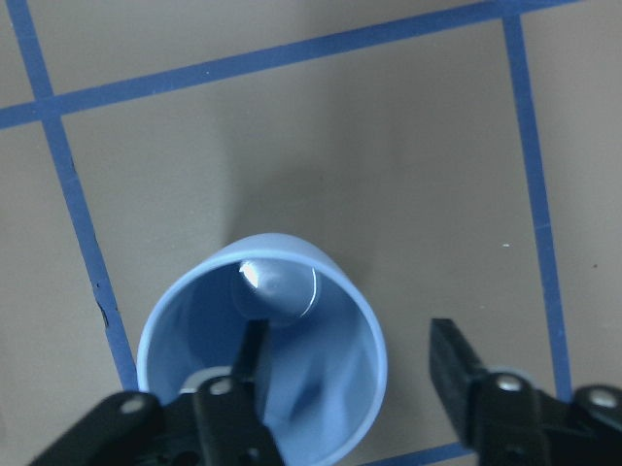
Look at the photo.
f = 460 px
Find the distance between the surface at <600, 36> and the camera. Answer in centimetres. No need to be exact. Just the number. 23
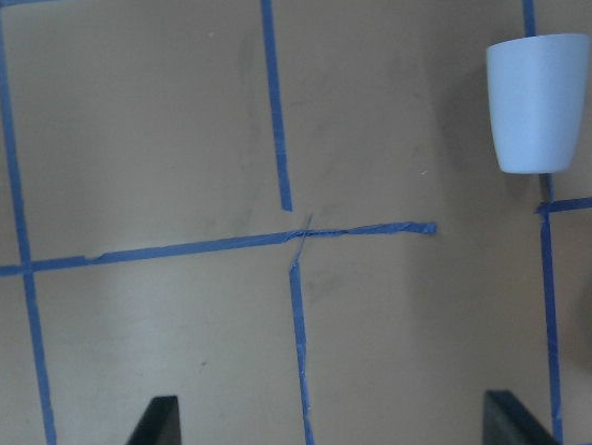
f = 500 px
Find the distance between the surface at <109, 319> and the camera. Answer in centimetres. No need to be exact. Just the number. 46
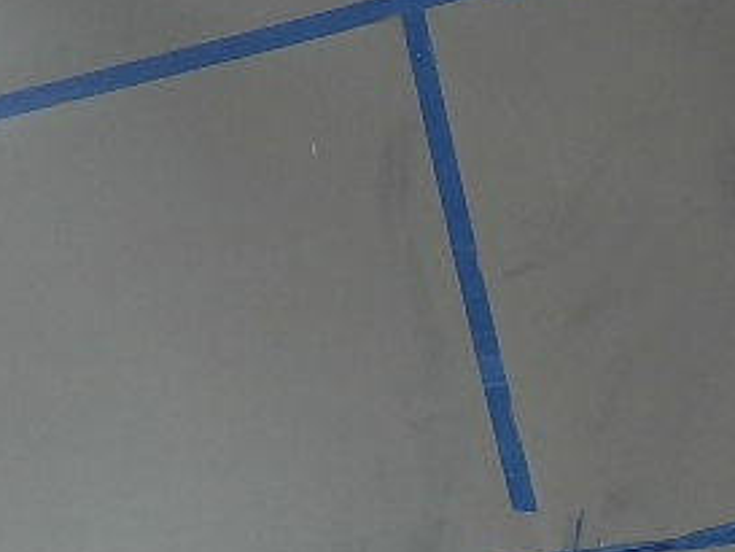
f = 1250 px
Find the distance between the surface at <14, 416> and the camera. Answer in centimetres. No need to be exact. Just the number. 53
